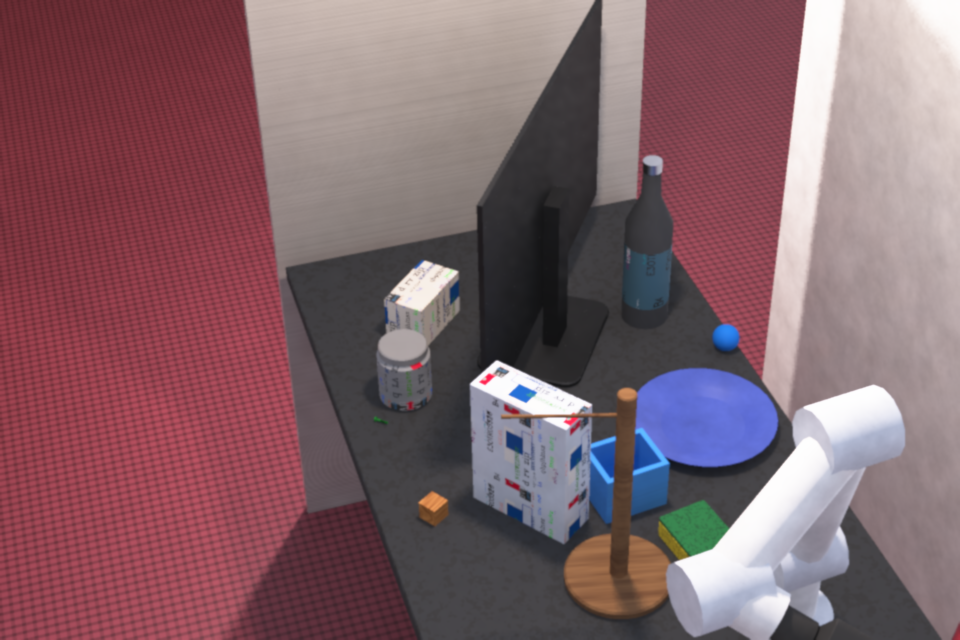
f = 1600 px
The image puts the jar at <404, 370> at a depth of 2.41 m.
Seen from the camera, the monitor at <540, 226> lies at a depth of 2.41 m.
Looking through the camera, the box at <530, 451> is about 2.18 m away.
Pixel <353, 244> has a depth from the camera of 2.81 m.
The Euclidean distance from the jar at <404, 370> to the box at <530, 451> measures 0.31 m.
Measured from the camera, the cube at <433, 508> is 2.26 m away.
The camera is separated from pixel <721, 383> by 2.48 m.
